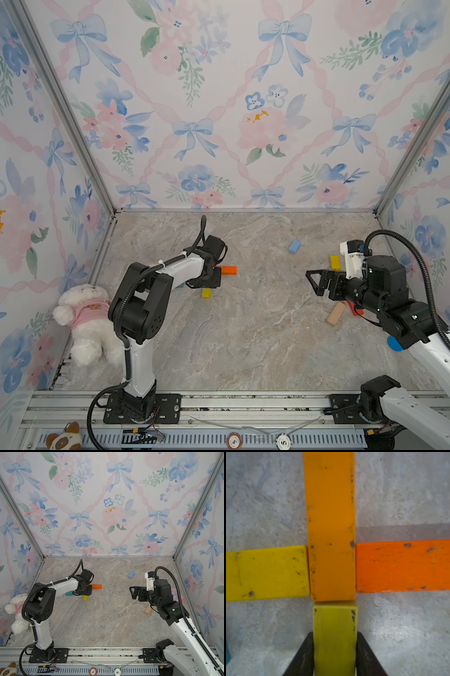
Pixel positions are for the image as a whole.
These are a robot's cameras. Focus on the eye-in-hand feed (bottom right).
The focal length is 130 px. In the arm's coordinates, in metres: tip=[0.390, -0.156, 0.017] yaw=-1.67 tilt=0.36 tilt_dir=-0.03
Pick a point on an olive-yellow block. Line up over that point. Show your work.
Olive-yellow block: at (334, 618)
Where the gripper would land: (335, 636)
Error right in the image ≈ 0.000 m
Error up in the image ≈ 0.022 m
Image right, in the arm's axes = (cos(yaw), sin(yaw)) = (cos(-1.67), sin(-1.67)) = (-0.099, -0.995)
Image up, in the arm's axes = (-sin(yaw), cos(yaw)) = (0.995, -0.099)
Move = error right × image right + error up × image up = 0.000 × (-0.099, -0.995) + 0.022 × (0.995, -0.099) = (0.022, -0.002) m
Target = tip + move = (0.390, -0.156) + (0.022, -0.002) = (0.412, -0.158) m
Distance to move = √(0.022² + (-0.002)²) = 0.022 m
Already lined up (within 0.02 m)? 0.022 ≥ 0.02, so no
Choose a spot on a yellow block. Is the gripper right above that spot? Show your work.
Yellow block: at (236, 574)
Where the gripper would land: (335, 636)
Error right in the image ≈ -0.059 m
Error up in the image ≈ 0.047 m
Image right, in the arm's axes = (cos(yaw), sin(yaw)) = (cos(-1.67), sin(-1.67)) = (-0.099, -0.995)
Image up, in the arm's axes = (-sin(yaw), cos(yaw)) = (0.995, -0.099)
Move = error right × image right + error up × image up = -0.059 × (-0.099, -0.995) + 0.047 × (0.995, -0.099) = (0.053, 0.054) m
Target = tip + move = (0.390, -0.156) + (0.053, 0.054) = (0.443, -0.102) m
Distance to move = √(0.053² + 0.054²) = 0.076 m
Lined up (within 0.02 m)? 0.076 ≥ 0.02, so no
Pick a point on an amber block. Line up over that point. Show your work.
Amber block: at (330, 525)
Where the gripper would land: (335, 636)
Error right in the image ≈ -0.002 m
Error up in the image ≈ 0.074 m
Image right, in the arm's axes = (cos(yaw), sin(yaw)) = (cos(-1.67), sin(-1.67)) = (-0.099, -0.995)
Image up, in the arm's axes = (-sin(yaw), cos(yaw)) = (0.995, -0.099)
Move = error right × image right + error up × image up = -0.002 × (-0.099, -0.995) + 0.074 × (0.995, -0.099) = (0.074, -0.005) m
Target = tip + move = (0.390, -0.156) + (0.074, -0.005) = (0.464, -0.161) m
Distance to move = √(0.074² + (-0.005)²) = 0.074 m
Already lined up (within 0.02 m)? 0.074 ≥ 0.02, so no
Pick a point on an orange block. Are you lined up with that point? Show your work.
Orange block: at (430, 565)
Where the gripper would land: (335, 636)
Error right in the image ≈ 0.056 m
Error up in the image ≈ 0.053 m
Image right, in the arm's axes = (cos(yaw), sin(yaw)) = (cos(-1.67), sin(-1.67)) = (-0.099, -0.995)
Image up, in the arm's axes = (-sin(yaw), cos(yaw)) = (0.995, -0.099)
Move = error right × image right + error up × image up = 0.056 × (-0.099, -0.995) + 0.053 × (0.995, -0.099) = (0.047, -0.061) m
Target = tip + move = (0.390, -0.156) + (0.047, -0.061) = (0.437, -0.217) m
Distance to move = √(0.047² + (-0.061)²) = 0.077 m
Lined up (within 0.02 m)? 0.077 ≥ 0.02, so no
